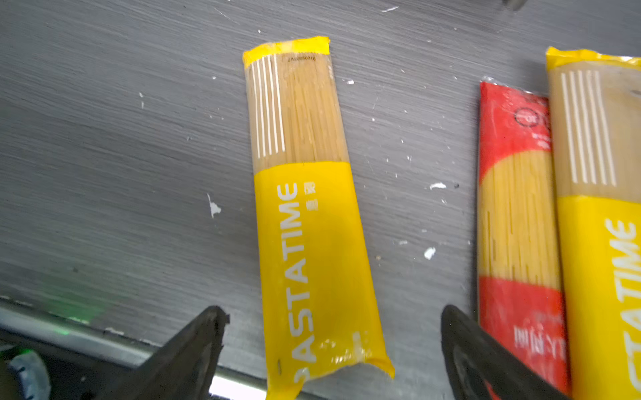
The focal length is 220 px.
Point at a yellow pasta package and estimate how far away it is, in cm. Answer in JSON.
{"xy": [324, 334], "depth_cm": 14.0}
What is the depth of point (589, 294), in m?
0.15
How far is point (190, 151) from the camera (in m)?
0.20
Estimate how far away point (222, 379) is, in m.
0.16
